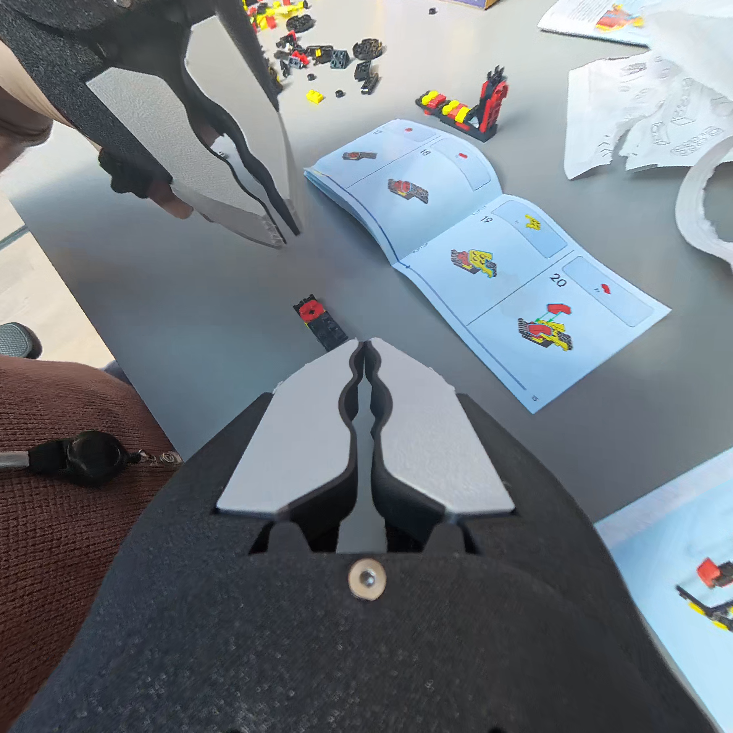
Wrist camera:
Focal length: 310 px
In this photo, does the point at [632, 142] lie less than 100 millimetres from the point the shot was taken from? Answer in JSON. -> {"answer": false}
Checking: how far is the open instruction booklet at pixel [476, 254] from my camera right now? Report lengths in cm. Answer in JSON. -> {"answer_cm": 20.6}
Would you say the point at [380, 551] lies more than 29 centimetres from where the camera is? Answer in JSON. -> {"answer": false}
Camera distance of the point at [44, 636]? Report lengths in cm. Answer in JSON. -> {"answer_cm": 14.0}
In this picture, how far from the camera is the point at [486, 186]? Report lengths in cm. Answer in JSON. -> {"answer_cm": 22.6}
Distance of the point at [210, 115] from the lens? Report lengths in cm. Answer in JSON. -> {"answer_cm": 15.3}
